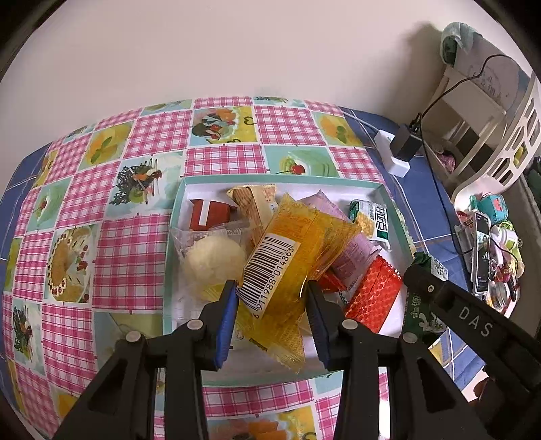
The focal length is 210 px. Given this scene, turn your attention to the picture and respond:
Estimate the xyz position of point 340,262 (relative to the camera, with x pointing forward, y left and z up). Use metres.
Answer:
(0.192, -0.069, -0.029)

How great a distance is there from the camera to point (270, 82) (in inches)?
14.81

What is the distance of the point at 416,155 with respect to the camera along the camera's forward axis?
16.22 inches

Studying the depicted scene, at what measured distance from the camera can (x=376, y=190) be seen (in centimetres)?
29.4

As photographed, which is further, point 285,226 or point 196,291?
point 196,291

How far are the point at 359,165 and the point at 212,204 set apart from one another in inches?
10.65

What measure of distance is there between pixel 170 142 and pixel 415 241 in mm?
446

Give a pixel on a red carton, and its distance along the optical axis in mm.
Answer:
[210, 213], 223 mm

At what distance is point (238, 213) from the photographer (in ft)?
0.771

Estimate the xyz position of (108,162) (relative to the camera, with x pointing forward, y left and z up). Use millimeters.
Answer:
(276, 291, 126)

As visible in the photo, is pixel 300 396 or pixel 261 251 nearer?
pixel 261 251

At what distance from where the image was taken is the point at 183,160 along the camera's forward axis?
0.958 ft

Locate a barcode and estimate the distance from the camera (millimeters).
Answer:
[287,250], 109 millimeters

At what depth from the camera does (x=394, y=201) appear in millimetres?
315

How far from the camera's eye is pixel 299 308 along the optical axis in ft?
0.348

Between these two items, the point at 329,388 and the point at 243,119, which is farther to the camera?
the point at 243,119

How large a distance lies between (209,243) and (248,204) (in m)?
0.074

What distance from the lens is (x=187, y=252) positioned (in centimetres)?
16.7

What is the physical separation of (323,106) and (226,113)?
0.231m
